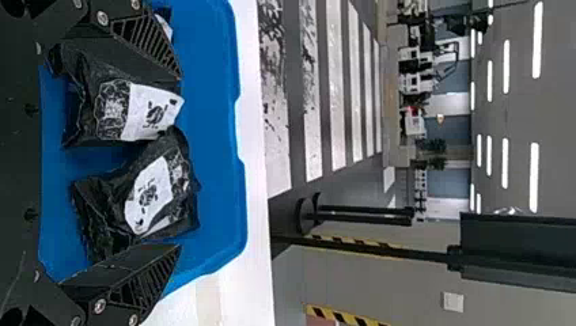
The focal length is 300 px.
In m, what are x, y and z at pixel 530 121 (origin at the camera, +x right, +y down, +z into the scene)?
(4.389, -0.733, 5.276)

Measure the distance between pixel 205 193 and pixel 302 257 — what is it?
2.339m

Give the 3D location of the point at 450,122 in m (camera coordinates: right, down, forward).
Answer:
(6.447, -1.555, 11.637)

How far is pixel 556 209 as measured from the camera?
4266mm

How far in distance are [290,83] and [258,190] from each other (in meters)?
1.958

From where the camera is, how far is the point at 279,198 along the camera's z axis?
2.234m

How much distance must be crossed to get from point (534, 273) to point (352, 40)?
3649 millimetres

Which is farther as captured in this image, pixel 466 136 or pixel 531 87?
pixel 466 136

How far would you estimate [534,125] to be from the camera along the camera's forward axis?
16.702ft

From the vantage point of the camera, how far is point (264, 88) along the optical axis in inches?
79.78

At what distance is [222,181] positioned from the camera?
384 millimetres

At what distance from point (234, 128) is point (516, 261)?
4.881 feet

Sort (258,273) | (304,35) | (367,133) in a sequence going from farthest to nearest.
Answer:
(367,133) → (304,35) → (258,273)

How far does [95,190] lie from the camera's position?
0.242m

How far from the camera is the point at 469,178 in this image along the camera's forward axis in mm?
11525

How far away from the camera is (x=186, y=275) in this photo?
1.005ft

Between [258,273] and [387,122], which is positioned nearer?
[258,273]

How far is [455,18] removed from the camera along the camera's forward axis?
5555 millimetres

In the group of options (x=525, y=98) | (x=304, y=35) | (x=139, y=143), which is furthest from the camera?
(x=525, y=98)

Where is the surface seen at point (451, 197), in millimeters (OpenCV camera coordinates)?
(6575, 1442, 11770)

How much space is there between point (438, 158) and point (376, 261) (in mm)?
11148

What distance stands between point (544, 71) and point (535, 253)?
4.939 m

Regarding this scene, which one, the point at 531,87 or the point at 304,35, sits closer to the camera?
the point at 304,35
